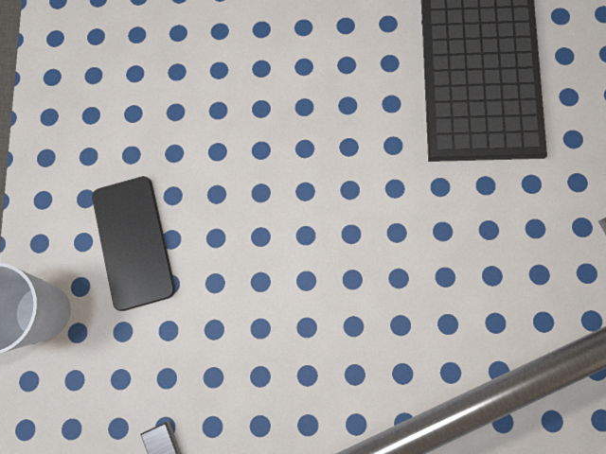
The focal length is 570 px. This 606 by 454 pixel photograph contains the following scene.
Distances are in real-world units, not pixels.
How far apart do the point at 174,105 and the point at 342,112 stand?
7.81 inches

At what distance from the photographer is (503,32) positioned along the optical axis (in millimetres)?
640

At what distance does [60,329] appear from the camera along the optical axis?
63.9 cm

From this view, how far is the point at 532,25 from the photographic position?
64.1 centimetres

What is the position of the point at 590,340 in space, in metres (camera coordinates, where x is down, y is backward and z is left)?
(0.075, -0.368, -0.191)

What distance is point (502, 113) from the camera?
2.052ft

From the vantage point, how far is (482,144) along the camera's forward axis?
618 millimetres

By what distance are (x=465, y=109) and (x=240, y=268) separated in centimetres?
30.8

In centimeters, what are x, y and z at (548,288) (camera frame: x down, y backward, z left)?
(6.6, -59.9, -26.5)

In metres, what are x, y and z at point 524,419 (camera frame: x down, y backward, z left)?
(0.200, -0.577, -0.229)

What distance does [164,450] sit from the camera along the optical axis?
1.972 feet

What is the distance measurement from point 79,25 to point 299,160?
32.5 centimetres

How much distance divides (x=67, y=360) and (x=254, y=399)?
0.690ft

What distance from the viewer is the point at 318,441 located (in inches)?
23.49

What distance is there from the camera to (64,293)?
2.145ft

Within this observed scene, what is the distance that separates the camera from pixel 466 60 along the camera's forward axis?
64.2 centimetres
